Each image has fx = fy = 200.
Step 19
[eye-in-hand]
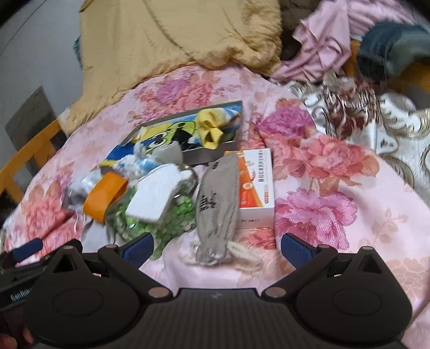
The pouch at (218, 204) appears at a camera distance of nine inches.
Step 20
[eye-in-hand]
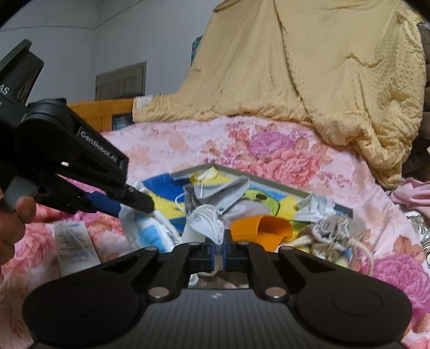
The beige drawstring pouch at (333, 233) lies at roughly six inches from the camera.
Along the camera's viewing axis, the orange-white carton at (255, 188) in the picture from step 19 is ten inches out.
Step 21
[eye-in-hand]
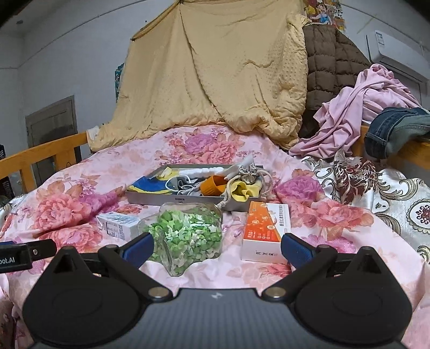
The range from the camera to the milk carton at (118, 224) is fourteen inches.
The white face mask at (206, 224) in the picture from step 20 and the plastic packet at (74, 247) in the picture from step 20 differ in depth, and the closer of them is the white face mask.
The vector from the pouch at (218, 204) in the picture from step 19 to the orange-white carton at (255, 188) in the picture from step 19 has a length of two inches.
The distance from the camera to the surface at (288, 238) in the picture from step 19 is five inches.
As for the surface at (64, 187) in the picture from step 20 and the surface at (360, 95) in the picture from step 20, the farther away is the surface at (360, 95) in the picture from step 20.
